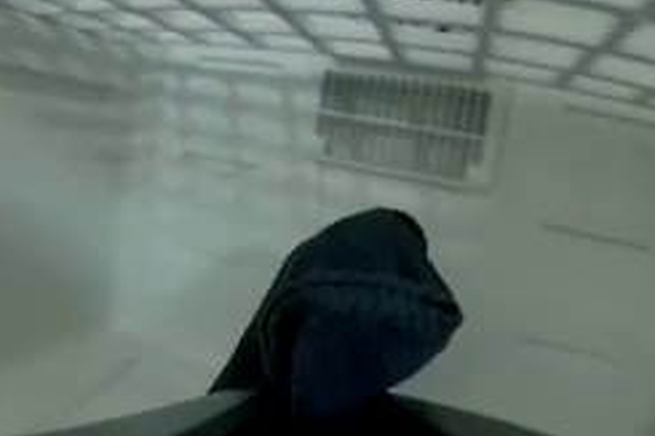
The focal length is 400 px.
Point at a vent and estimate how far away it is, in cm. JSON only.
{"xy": [423, 129], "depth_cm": 20.3}
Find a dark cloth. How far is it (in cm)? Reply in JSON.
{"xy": [356, 311], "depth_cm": 9.5}
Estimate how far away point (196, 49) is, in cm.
24.0
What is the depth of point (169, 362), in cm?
24.9
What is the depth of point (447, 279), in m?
0.203
